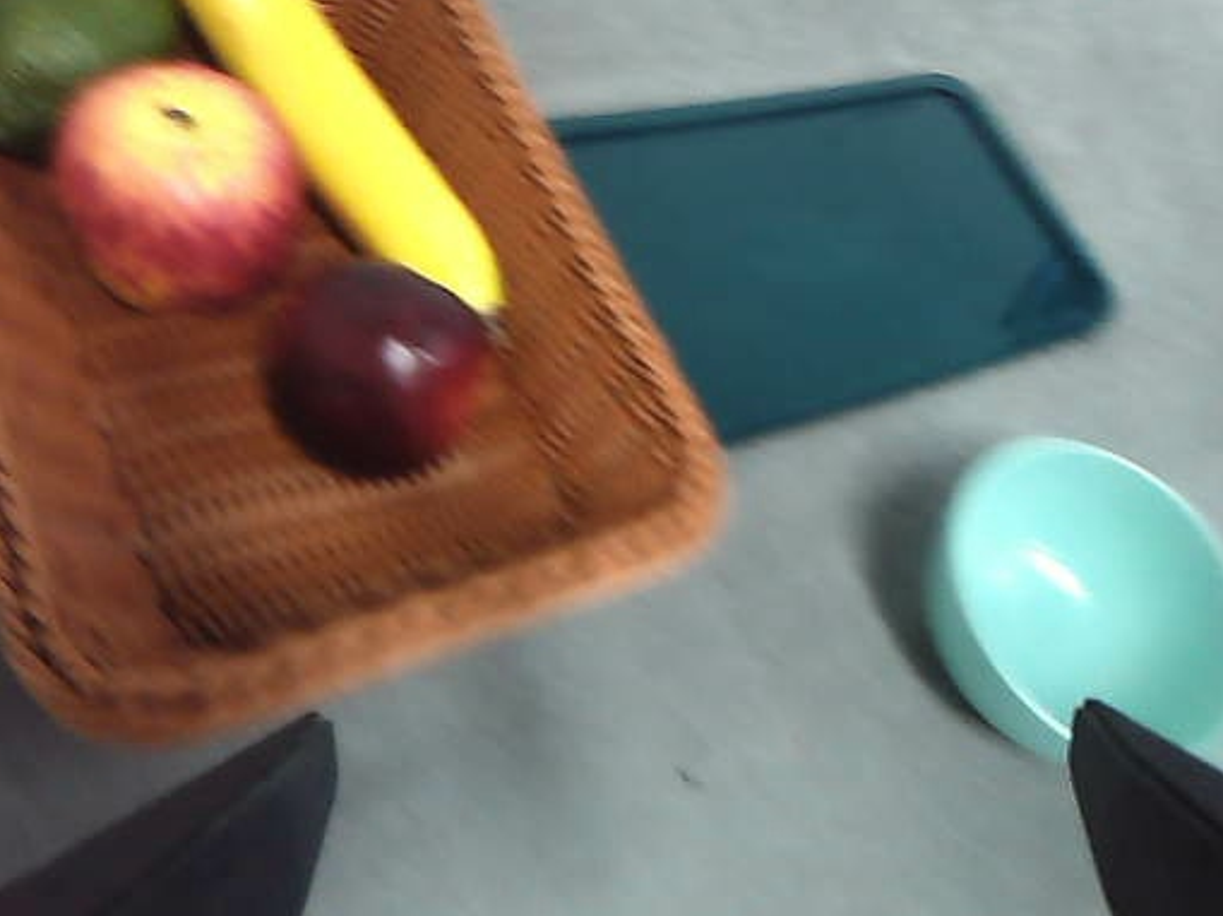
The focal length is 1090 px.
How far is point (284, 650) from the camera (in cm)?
27.3
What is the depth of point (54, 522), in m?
0.279
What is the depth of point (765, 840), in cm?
35.6
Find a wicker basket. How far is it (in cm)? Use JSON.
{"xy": [635, 527], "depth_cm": 32.6}
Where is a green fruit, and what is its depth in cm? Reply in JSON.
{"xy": [54, 32], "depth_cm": 33.5}
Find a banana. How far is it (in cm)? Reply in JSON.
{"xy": [318, 94], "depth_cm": 36.3}
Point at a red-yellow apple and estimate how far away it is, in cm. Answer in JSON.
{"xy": [176, 183], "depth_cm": 31.0}
